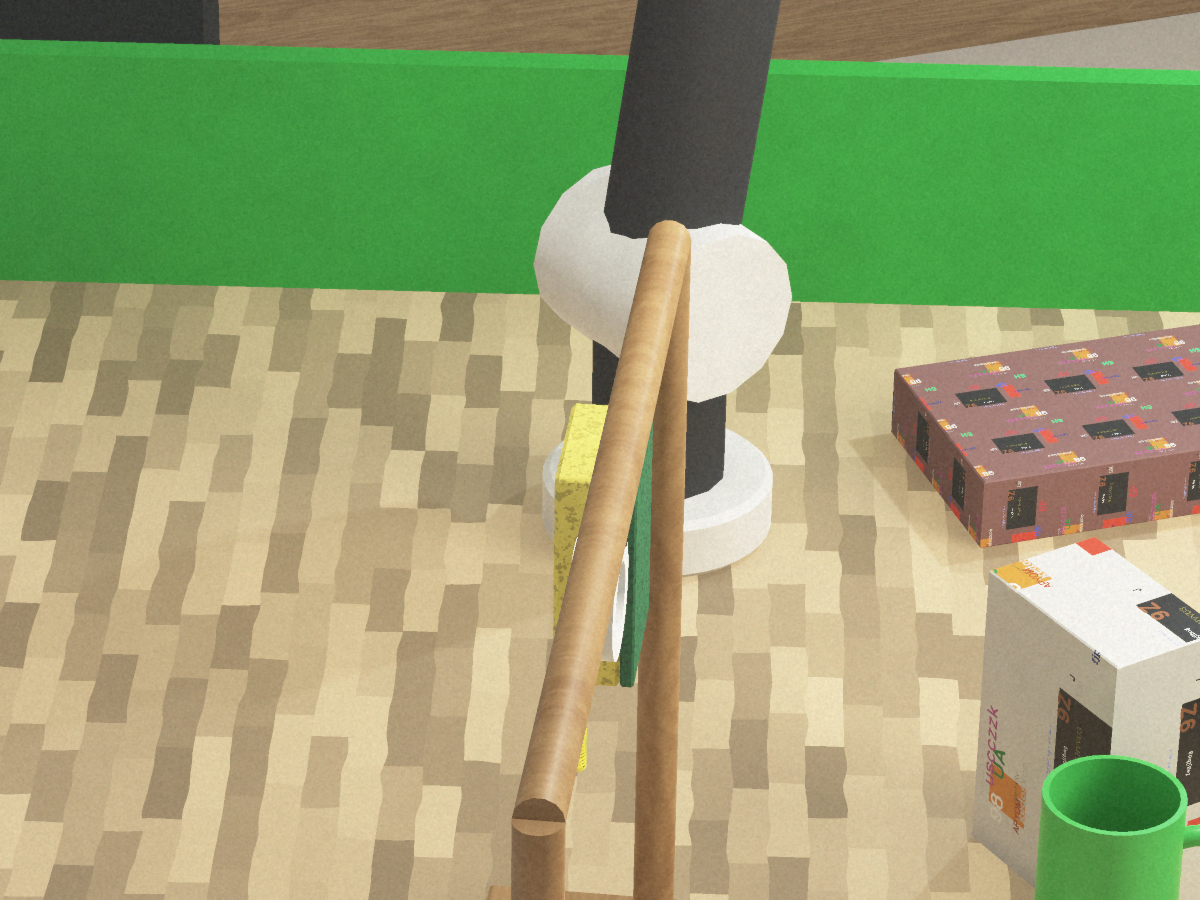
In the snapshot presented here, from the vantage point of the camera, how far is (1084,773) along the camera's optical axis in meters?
2.208

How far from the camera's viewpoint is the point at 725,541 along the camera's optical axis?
2544 mm

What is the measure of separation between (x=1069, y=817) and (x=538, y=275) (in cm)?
48.7

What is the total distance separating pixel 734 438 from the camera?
8.562 feet

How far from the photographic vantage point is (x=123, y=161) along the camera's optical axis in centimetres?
279.3

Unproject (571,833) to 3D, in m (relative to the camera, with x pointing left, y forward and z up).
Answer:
(0.014, 2.336, -0.188)

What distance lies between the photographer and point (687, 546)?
99.79 inches

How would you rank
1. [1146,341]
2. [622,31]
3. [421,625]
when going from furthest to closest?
[622,31], [1146,341], [421,625]

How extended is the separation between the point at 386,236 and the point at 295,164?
0.230 ft

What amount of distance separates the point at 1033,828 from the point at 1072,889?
115mm

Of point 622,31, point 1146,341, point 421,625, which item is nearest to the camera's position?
point 421,625

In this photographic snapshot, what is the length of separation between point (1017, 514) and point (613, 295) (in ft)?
0.868

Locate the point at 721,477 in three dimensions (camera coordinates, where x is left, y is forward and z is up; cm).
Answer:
(-6.6, 256.9, -1.5)

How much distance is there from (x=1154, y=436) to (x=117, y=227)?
0.637 metres

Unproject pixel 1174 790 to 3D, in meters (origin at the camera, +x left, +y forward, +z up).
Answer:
(-0.264, 2.190, -0.157)

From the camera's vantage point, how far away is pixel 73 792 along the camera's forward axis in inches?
92.94

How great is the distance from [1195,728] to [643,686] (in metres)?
0.265

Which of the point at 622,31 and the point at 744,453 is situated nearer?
the point at 744,453

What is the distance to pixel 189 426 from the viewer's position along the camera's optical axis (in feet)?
8.805

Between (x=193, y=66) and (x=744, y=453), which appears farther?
(x=193, y=66)

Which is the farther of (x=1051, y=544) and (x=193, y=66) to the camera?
(x=193, y=66)

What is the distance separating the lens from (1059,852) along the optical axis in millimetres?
2171

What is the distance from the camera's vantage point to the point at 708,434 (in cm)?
254.1
